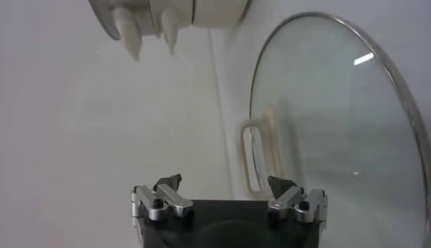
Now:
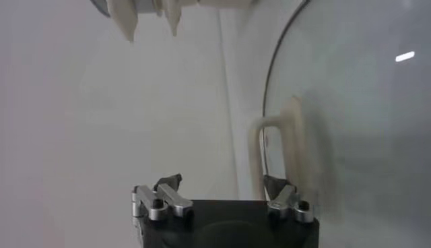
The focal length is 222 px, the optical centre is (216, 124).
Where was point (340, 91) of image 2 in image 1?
[298, 99]
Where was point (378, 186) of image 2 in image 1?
[323, 165]
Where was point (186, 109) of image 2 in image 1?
[183, 112]
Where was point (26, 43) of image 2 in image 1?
[36, 59]
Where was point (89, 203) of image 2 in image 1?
[99, 200]
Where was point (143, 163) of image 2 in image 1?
[147, 162]
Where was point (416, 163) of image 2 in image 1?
[339, 147]
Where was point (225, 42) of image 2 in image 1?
[215, 51]
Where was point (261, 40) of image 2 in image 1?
[245, 55]
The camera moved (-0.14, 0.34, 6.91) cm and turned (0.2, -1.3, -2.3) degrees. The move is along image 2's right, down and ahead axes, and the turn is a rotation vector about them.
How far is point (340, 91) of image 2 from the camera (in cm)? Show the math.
Match in image 1: (298, 99)
Lens distortion: small
With the camera's turn undone = (298, 99) rotated by (-0.2, 1.3, 2.3) degrees = (305, 103)
Disparity in x = 305 - 340 = -35 px
Pixels from centre = 305 - 216 = 89 px
Depth = (focal length × move right - pixels from centre × move ahead) / disparity = (222 × (-0.14) - 89 × 6.91) / (-35) = (-31.08 - 614.99) / (-35) = -646.07 / (-35) = 18.5 cm
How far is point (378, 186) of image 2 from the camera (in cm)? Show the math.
Match in image 1: (323, 165)
Lens distortion: small
With the camera's turn undone = (323, 165) rotated by (-0.2, 1.3, 2.3) degrees = (328, 171)
Disparity in x = 328 - 378 = -50 px
Pixels from centre = 328 - 216 = 112 px
Depth = (focal length × move right - pixels from centre × move ahead) / disparity = (222 × (-0.14) - 112 × 6.91) / (-50) = (-31.08 - 773.92) / (-50) = -805 / (-50) = 16.1 cm
